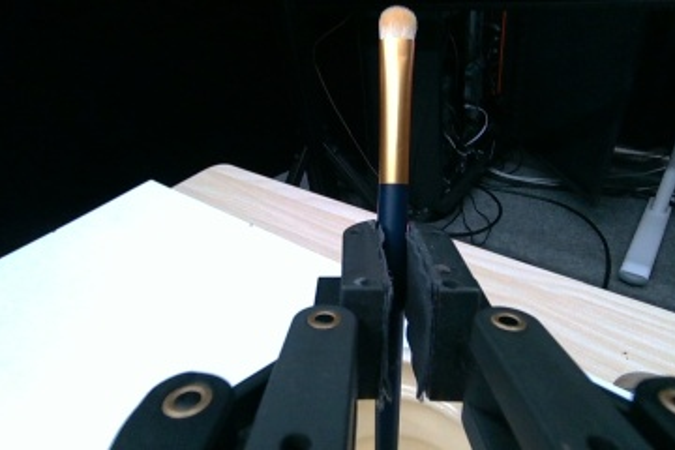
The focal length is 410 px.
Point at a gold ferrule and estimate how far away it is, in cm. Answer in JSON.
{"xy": [394, 47], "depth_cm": 8.2}
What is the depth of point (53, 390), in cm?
28.1
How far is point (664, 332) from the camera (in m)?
0.28
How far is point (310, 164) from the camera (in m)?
1.37
